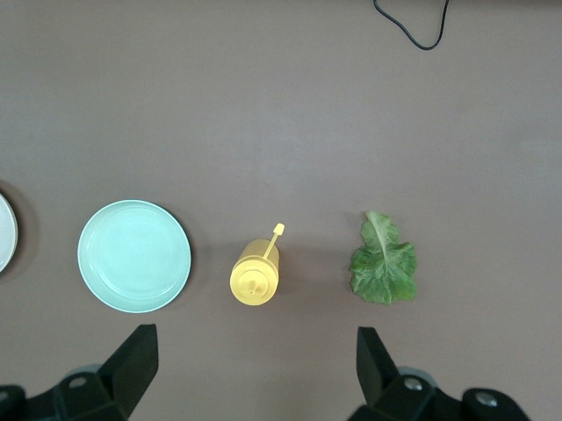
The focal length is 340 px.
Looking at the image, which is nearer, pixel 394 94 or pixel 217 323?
pixel 394 94

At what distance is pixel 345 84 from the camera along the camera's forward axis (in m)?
0.57

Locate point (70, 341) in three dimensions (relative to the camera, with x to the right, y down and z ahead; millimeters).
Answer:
(-393, 240, 622)

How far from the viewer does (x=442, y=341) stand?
60.4 cm

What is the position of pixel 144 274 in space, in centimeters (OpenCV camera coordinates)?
(-24.6, 11.0, 59.9)

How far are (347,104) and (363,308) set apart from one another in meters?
0.36

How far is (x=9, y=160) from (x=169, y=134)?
11.58 inches

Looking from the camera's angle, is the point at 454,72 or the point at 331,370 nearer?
the point at 454,72

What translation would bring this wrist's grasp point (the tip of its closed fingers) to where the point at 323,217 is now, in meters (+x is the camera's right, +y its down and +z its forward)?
(0.081, -0.049, 0.429)

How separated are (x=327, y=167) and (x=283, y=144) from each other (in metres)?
0.09

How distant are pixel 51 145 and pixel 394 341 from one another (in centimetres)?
70.4

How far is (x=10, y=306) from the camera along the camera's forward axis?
62.0 cm

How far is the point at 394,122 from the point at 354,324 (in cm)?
36.0

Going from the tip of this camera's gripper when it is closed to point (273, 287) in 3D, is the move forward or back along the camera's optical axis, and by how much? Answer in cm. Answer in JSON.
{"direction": "forward", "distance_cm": 27.5}

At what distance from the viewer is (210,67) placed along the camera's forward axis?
578mm

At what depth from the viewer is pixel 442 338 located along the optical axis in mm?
604

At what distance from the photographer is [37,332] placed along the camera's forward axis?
0.62 metres

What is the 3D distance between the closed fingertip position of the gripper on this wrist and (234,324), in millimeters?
476

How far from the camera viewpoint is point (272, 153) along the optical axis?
58.6 centimetres

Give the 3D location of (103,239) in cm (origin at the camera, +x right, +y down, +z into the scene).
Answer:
(-31.6, 4.9, 59.2)

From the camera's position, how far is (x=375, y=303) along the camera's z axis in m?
0.60

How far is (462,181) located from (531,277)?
0.692ft

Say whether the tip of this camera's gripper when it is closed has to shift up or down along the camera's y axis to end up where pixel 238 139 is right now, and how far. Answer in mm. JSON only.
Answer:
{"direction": "up", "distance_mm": 186}

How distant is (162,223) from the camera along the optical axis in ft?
1.94
